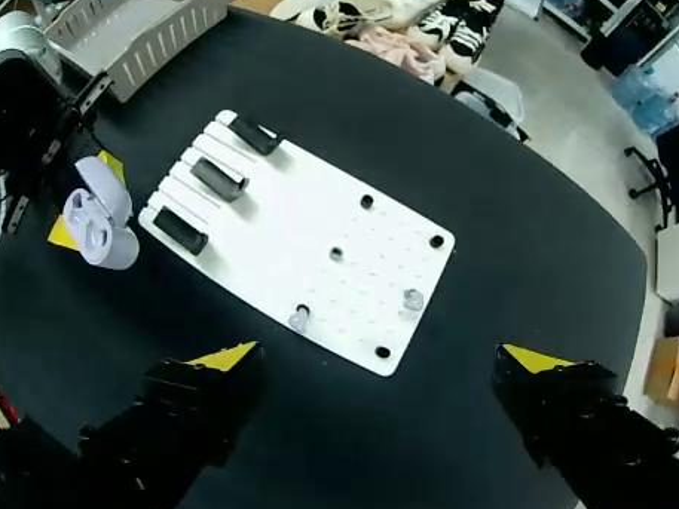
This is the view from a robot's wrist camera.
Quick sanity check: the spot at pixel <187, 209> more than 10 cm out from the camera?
yes
